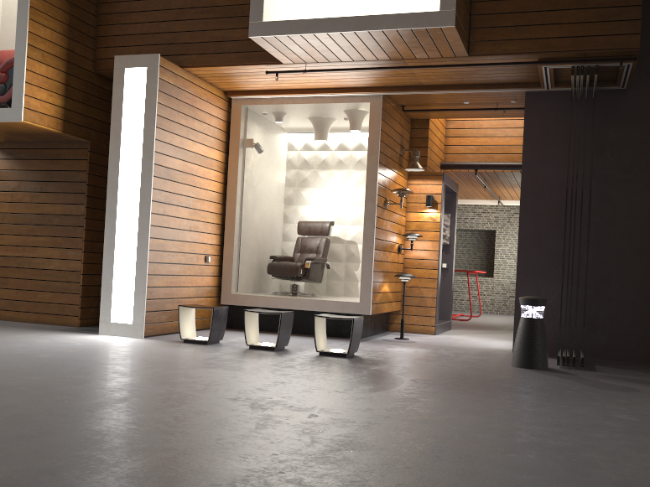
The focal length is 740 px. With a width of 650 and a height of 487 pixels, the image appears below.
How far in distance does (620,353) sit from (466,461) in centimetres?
551

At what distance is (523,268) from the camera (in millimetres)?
8599

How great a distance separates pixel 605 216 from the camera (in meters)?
8.35

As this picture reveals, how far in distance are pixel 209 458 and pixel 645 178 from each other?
21.9ft

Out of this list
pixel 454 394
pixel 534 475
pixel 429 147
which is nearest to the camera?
pixel 534 475

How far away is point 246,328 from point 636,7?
4.86 metres

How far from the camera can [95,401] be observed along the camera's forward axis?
432 cm

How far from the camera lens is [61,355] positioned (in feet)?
20.5

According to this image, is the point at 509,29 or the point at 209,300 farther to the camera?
the point at 209,300

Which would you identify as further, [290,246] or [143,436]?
[290,246]

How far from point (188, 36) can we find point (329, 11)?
66.3 inches

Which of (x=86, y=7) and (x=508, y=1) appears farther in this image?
(x=86, y=7)

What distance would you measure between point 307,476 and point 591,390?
11.9ft

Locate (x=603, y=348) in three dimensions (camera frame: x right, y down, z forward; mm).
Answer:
(3112, 1173, 8288)

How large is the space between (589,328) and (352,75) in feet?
12.8

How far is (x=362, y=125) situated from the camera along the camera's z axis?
34.7 ft

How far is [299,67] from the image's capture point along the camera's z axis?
826 cm

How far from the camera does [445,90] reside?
869cm

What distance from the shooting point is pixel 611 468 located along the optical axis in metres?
3.41

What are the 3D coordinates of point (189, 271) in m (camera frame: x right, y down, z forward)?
(-1.63, 0.33, 8.89)

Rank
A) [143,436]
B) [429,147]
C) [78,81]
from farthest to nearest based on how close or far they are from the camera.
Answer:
[429,147]
[78,81]
[143,436]

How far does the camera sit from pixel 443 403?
16.1 ft

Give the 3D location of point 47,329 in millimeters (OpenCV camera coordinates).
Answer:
(-3125, 973, 8333)
